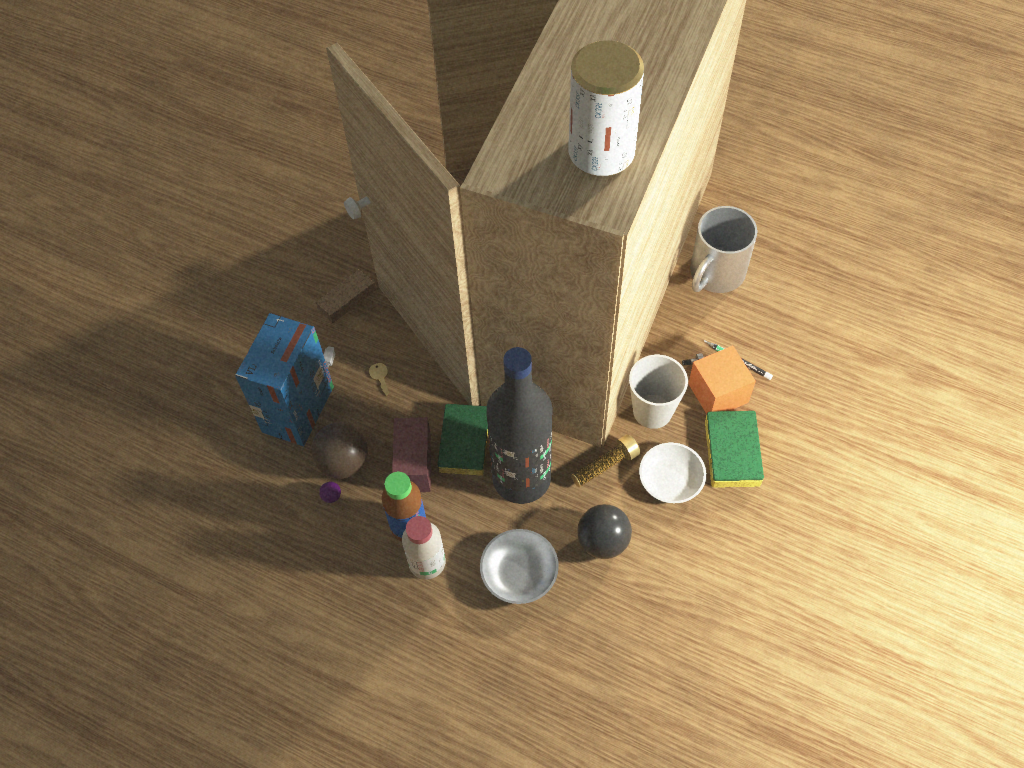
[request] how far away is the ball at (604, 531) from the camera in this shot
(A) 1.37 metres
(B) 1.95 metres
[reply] A
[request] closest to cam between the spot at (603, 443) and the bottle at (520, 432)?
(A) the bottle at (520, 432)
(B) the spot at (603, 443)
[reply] A
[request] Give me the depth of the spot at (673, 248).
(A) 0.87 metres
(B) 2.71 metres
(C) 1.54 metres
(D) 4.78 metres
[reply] C
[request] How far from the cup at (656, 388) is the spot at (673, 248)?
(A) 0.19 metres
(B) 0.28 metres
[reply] A
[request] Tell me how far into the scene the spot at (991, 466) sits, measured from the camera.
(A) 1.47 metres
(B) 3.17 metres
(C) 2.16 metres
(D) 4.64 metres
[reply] A
